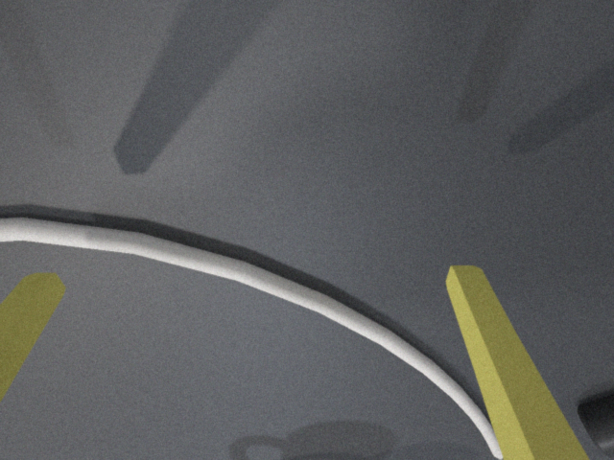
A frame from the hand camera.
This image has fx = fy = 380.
camera to the spot at pixel <449, 87> distance pls
8.8 cm

For this image, is the camera closer to the spot at pixel <296, 433> or not, when compared with the spot at pixel <393, 123>?
no

Say the depth of the spot at pixel <550, 206>.
11.1 cm

Tell me the distance from the viewpoint to the spot at pixel <211, 32>.
7.9 cm

